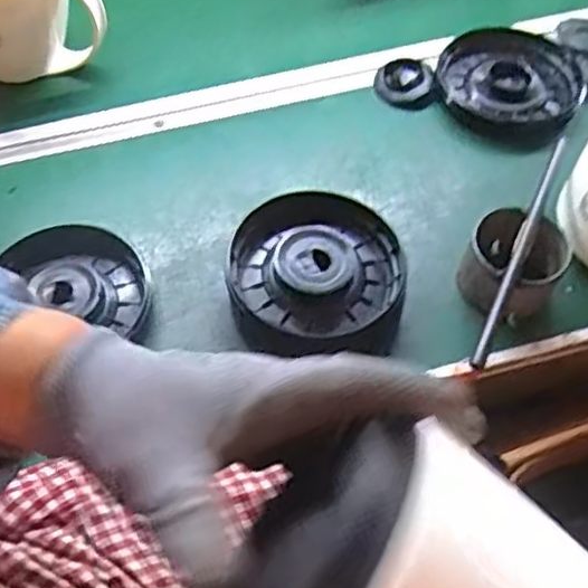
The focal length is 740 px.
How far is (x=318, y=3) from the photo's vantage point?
80.5cm

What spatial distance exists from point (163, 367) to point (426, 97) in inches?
20.46

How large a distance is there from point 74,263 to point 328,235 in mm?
212

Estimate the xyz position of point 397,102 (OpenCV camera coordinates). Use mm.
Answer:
(101, -190, 725)

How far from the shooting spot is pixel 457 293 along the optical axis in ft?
1.984

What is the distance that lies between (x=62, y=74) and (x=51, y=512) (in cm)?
46.6

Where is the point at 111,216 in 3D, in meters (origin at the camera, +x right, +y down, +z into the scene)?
(-0.166, -0.071, 0.654)

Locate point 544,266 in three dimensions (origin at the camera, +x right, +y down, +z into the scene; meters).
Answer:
(0.186, -0.022, 0.570)

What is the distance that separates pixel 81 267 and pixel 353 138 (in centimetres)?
28.2

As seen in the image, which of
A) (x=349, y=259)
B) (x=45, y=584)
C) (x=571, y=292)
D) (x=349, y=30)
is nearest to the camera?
(x=45, y=584)

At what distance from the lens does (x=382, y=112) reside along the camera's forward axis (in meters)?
0.721

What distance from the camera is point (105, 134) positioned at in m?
0.688

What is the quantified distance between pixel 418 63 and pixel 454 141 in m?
0.093

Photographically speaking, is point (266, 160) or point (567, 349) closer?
point (567, 349)

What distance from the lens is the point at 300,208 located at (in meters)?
0.601

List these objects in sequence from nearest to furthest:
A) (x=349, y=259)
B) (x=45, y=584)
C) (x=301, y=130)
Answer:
(x=45, y=584) < (x=349, y=259) < (x=301, y=130)

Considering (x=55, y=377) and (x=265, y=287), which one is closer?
(x=55, y=377)

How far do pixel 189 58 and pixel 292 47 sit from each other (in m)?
0.114

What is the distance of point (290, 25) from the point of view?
0.793m

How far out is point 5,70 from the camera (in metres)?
0.704

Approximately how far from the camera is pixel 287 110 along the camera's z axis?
715 millimetres

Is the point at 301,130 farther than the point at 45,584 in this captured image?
Yes

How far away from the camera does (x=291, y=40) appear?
0.791m
